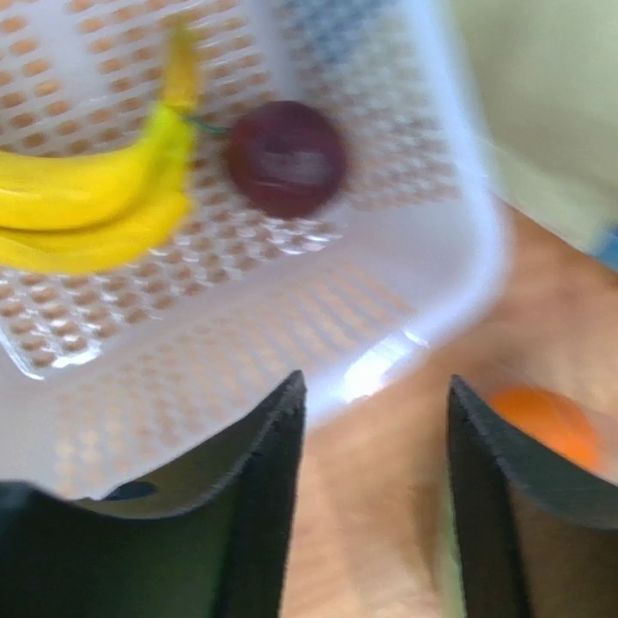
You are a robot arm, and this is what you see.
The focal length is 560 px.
Input: how far left-right is the white perforated basket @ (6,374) relative to the hand
Output: 178mm to the left
Input: how far left-right is the orange @ (540,413) relative to the hand
Output: 104mm to the right
Input: how far left-right is the dark purple fruit relative to the hand
Output: 43mm to the left
Input: How far must you still advance to be level with the orange @ (540,413)?
Output: Approximately 101mm
